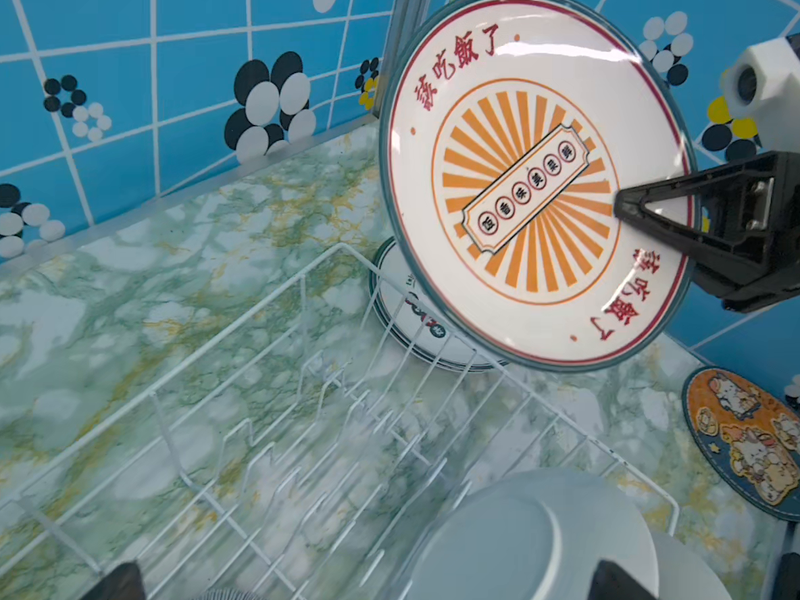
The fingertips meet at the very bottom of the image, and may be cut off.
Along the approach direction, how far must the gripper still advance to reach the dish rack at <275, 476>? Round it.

24 cm.

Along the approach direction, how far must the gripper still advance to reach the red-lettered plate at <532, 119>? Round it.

23 cm.

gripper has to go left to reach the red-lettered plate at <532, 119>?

No.

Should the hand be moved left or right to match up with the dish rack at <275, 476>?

Left.

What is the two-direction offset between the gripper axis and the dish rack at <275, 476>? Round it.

7 cm left / 20 cm down.

